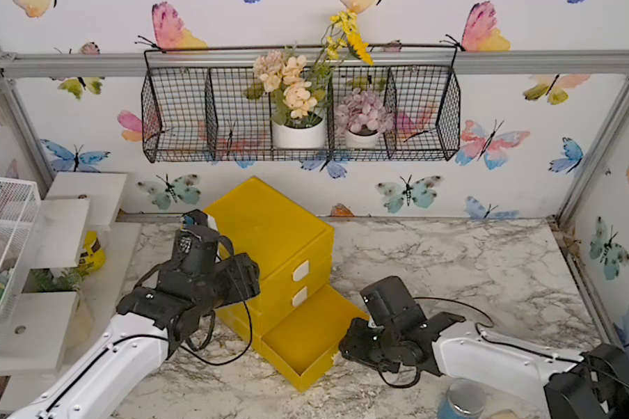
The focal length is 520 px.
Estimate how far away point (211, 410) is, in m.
0.933
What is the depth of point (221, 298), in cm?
73.7
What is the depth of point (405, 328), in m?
0.744
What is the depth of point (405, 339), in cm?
70.4
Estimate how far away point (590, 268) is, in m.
1.192
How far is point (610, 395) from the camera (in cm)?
53.9
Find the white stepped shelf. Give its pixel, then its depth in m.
(78, 271), 0.968 m
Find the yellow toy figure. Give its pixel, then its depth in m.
(92, 254), 1.081 m
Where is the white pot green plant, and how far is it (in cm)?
(39, 280), 96.6 cm
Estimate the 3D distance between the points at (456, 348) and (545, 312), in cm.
54.0
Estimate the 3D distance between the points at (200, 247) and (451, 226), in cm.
76.5
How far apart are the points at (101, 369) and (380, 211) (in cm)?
87.6
